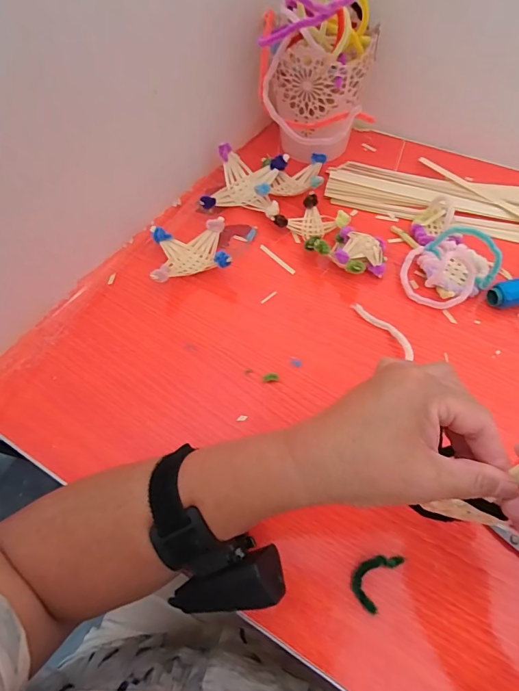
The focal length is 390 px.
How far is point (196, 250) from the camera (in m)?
0.42
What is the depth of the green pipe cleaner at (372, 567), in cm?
28.4
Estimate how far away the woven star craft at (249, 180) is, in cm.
49.0
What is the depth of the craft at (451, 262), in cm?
39.6
